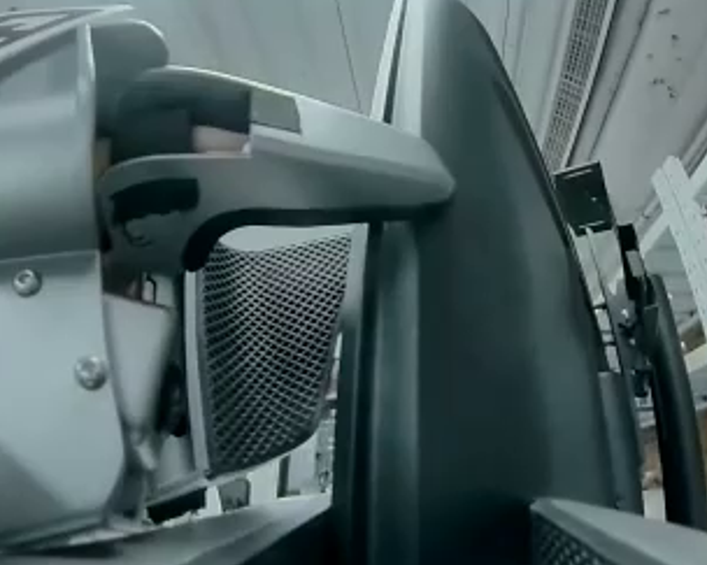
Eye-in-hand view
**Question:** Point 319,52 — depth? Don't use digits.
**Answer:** one hundred sixty-one centimetres

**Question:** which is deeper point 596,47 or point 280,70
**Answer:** point 280,70

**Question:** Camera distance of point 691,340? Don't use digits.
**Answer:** one hundred twenty-five centimetres

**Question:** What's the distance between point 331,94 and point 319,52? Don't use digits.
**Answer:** twenty-four centimetres

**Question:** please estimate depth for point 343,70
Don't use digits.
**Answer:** one hundred sixty-eight centimetres

